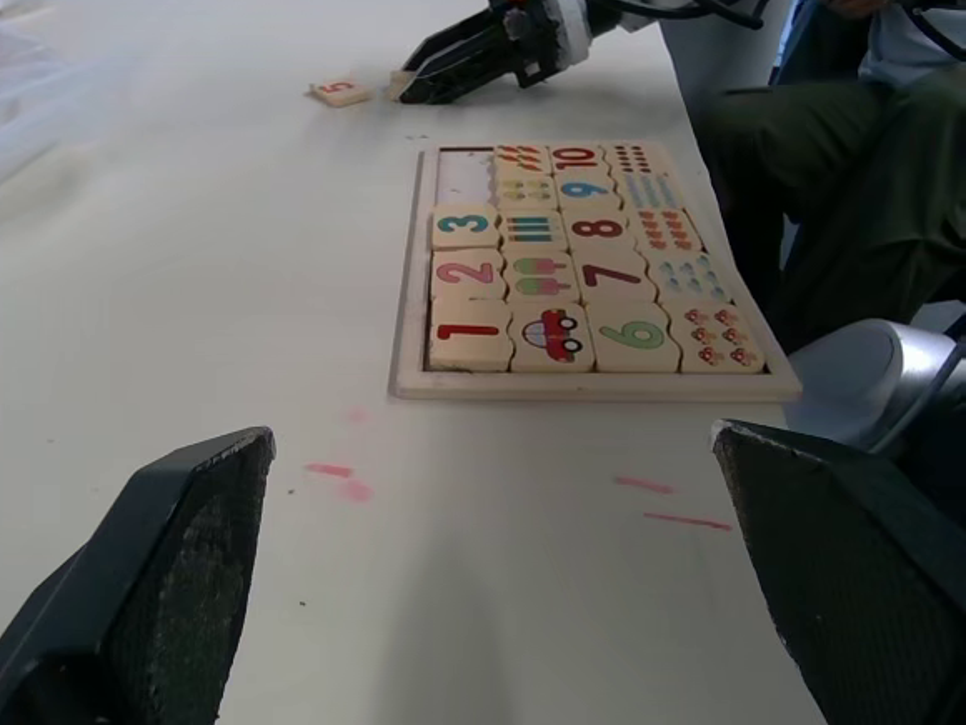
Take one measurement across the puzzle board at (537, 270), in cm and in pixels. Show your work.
True size: about 13.1 cm
Edge pixels: (405, 270), (735, 270)
Apparent size = 735 - 405 = 330 px
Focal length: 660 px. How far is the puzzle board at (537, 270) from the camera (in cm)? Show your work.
Depth = focal length * true size / apparent size = 660 * 13.1 / 330 = 26.2 cm
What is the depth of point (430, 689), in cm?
14.2
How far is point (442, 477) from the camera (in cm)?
18.6
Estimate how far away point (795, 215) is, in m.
0.923
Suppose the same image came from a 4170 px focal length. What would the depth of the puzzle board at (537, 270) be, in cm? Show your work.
Depth = focal length * true size / apparent size = 4170 * 13.1 / 330 = 165.5 cm
